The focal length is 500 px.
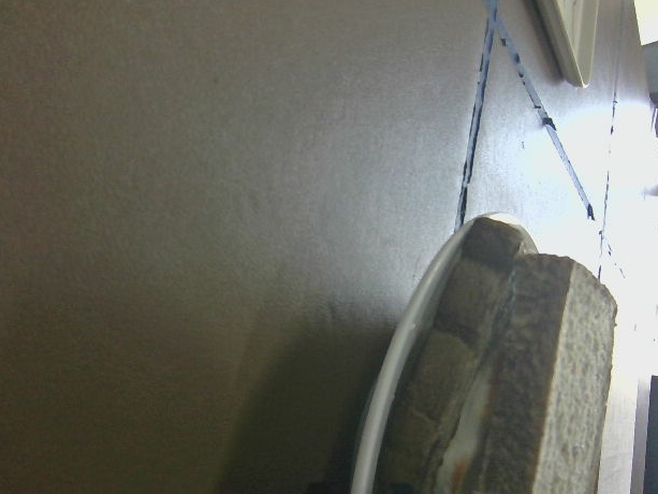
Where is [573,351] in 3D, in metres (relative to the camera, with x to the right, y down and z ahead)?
(0.080, 0.034, 0.164)

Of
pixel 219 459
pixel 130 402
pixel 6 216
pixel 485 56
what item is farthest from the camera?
pixel 485 56

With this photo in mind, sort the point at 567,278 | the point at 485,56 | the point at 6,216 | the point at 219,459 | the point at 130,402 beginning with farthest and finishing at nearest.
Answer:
the point at 485,56 → the point at 567,278 → the point at 219,459 → the point at 130,402 → the point at 6,216

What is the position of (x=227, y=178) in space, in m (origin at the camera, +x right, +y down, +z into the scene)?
(-0.026, -0.017, 0.127)

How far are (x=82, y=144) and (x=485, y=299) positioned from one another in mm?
121

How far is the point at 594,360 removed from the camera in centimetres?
19.1

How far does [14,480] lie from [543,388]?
130 mm

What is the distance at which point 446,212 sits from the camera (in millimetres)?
232

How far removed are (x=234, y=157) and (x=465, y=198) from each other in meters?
0.153

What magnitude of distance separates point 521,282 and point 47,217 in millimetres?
128

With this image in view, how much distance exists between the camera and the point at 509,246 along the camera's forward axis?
157 millimetres

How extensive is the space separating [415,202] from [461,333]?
0.067 meters

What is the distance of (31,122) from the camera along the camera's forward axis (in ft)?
0.296

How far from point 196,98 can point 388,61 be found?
93mm

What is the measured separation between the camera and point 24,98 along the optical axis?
0.089 meters

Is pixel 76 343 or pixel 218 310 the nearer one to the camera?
pixel 76 343

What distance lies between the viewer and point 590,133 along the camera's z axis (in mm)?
499

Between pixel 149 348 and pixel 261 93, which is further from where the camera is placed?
pixel 261 93

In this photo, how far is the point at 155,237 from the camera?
111 mm

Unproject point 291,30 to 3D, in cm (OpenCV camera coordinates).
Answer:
(-1.1, -6.3, 14.5)

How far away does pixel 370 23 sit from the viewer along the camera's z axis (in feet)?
0.582

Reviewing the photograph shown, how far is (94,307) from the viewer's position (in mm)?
101
